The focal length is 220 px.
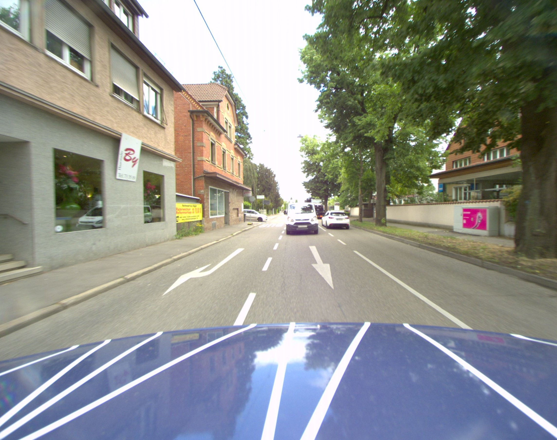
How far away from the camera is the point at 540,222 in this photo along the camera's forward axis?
4895 millimetres

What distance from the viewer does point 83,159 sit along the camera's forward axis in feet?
21.1

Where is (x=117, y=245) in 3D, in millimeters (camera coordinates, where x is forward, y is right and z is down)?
(7661, -5232, 832)

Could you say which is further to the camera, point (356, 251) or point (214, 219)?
point (214, 219)

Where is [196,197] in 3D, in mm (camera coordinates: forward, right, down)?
(14543, -5202, -1480)

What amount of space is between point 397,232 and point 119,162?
527 inches

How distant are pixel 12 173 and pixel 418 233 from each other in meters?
16.0

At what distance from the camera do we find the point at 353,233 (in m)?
14.9

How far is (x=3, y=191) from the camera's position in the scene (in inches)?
204

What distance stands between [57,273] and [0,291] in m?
1.13

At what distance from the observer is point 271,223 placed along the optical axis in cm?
2705

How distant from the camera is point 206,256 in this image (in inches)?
338

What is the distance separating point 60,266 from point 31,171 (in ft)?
7.58

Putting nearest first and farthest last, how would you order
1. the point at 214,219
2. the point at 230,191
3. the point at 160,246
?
the point at 160,246 < the point at 214,219 < the point at 230,191

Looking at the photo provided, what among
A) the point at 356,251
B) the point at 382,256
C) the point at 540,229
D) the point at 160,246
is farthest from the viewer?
the point at 160,246

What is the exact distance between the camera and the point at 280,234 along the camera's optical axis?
14.8m

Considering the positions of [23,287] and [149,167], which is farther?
[149,167]

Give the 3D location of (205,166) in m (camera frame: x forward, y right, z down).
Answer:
(14.83, -4.75, -3.56)

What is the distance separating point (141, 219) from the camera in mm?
8800

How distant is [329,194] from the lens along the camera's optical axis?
44187mm

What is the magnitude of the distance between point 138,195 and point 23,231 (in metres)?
3.61

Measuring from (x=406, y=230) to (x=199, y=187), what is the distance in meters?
13.9
